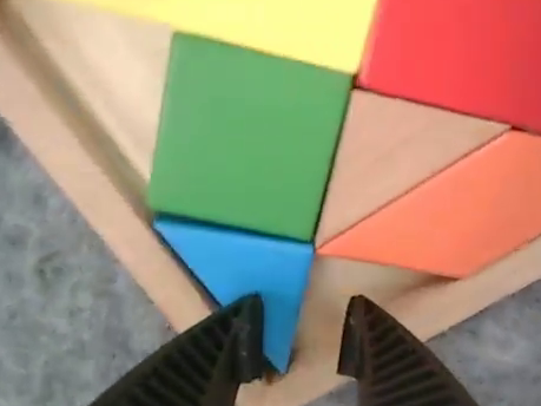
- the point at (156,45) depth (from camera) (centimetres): 10.8
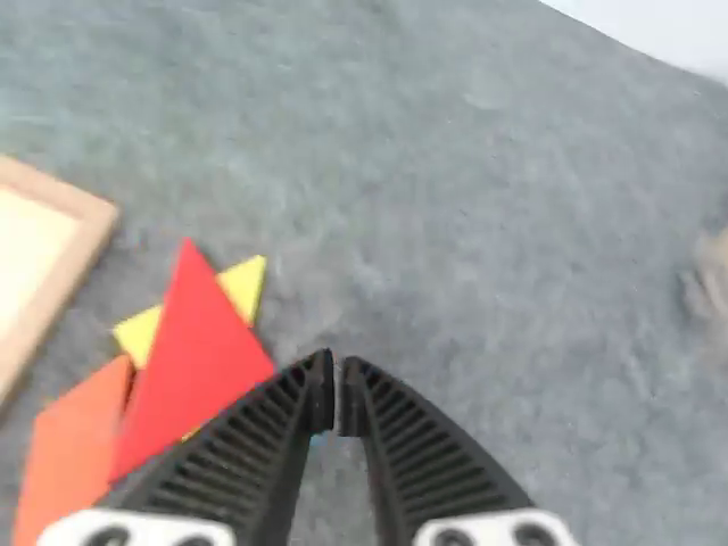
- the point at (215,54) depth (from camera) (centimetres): 26.3
